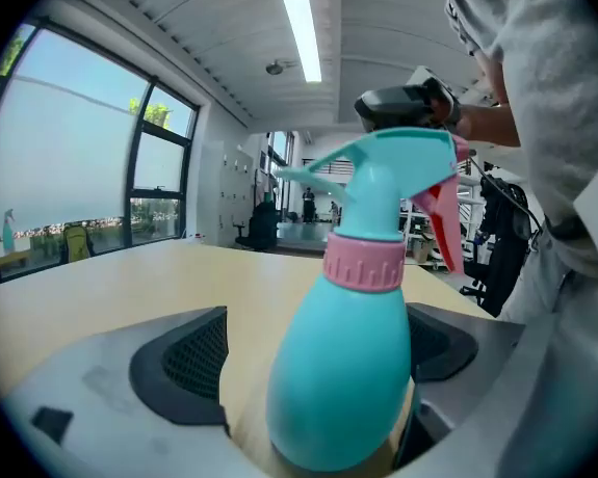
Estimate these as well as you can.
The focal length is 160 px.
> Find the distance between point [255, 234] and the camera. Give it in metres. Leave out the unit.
2.651
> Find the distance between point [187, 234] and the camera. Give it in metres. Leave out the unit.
2.262
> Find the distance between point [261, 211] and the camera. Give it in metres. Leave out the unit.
2.775
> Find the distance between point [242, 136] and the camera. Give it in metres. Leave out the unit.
2.930
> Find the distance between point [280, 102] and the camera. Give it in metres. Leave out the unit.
2.312
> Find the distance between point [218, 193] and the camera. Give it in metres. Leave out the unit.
2.055
